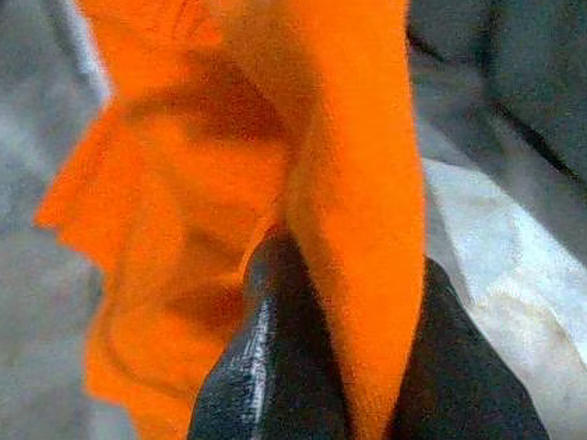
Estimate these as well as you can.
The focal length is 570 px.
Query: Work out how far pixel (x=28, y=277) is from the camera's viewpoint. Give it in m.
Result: 0.910 m
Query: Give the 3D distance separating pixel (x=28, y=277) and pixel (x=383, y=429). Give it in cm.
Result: 95.8 cm
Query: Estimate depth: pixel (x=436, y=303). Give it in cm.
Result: 6.4 cm
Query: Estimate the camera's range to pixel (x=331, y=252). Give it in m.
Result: 0.061 m
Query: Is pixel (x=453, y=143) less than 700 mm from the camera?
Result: no
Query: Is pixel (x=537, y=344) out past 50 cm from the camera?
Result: yes
